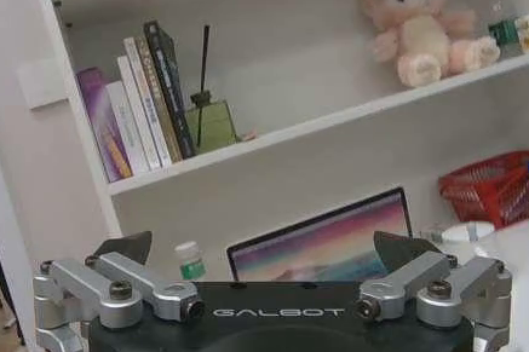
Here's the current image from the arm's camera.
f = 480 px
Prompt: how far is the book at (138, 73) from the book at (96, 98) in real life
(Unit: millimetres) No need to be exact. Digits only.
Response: 86

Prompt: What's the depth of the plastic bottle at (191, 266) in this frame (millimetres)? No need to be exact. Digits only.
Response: 813

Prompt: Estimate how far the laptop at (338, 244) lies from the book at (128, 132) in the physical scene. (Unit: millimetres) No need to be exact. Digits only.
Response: 403

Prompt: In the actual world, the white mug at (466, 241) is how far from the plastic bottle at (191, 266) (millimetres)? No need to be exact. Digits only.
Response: 452

